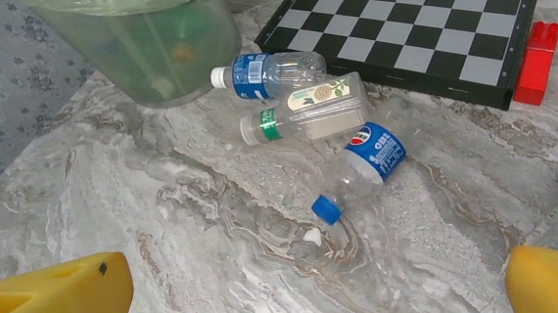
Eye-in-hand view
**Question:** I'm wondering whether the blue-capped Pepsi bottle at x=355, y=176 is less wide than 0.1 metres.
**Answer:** yep

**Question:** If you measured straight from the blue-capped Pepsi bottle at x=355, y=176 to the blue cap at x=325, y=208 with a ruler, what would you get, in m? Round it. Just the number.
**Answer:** 0.05

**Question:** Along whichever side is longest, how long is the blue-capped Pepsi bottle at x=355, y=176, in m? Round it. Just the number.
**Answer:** 0.16

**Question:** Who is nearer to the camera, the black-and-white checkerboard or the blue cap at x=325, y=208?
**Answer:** blue cap

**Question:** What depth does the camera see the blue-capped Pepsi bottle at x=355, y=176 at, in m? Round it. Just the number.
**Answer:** 0.39

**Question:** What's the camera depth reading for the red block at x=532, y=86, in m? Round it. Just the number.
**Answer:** 0.43

